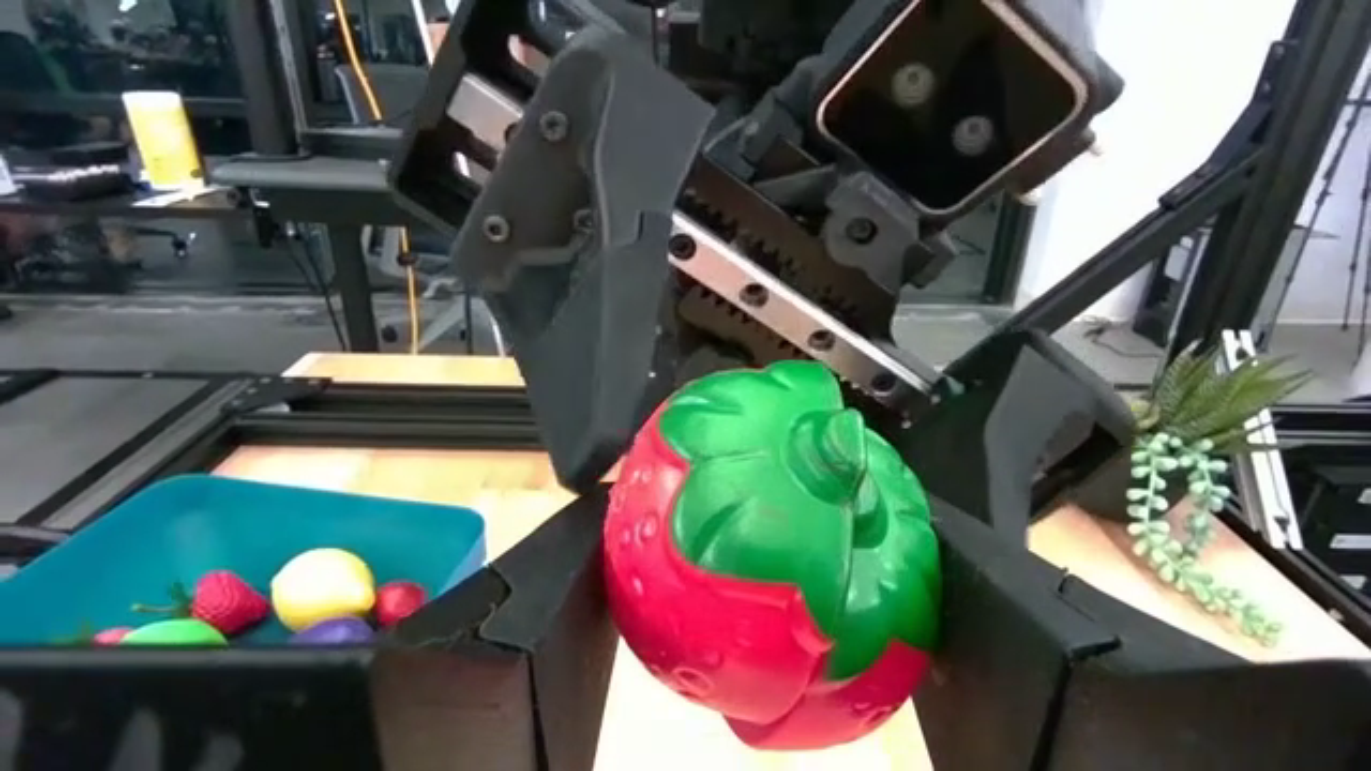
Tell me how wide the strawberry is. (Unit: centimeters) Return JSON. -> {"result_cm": 3.9}
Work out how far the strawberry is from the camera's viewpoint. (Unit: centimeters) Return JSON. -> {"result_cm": 7.2}
